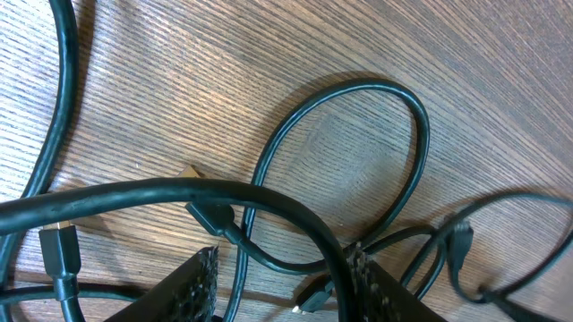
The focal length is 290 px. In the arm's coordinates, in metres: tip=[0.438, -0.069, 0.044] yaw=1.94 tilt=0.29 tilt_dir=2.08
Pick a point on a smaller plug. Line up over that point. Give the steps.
Smaller plug: at (315, 295)
Going straight down, the gripper lands at: (255, 188)
Gap right in the picture: about 0.036 m
Gap up in the picture: about -0.084 m
Picture right, in the arm's axes = (cos(yaw), sin(yaw)) = (cos(1.94), sin(1.94)) = (-0.361, 0.933)
Picture up, in the arm's axes = (-sin(yaw), cos(yaw)) = (-0.933, -0.361)
Move = gap right * picture right + gap up * picture up = 0.036 * (-0.361, 0.933) + (-0.084) * (-0.933, -0.361) = (0.065, 0.064) m
New position = tip + move = (0.438, -0.069) + (0.065, 0.064) = (0.503, -0.005) m
Length of the move = sqrt(0.065^2 + 0.064^2) = 0.091 m
Lined up to begin with (within 0.02 m)? 0.091 >= 0.02, so no
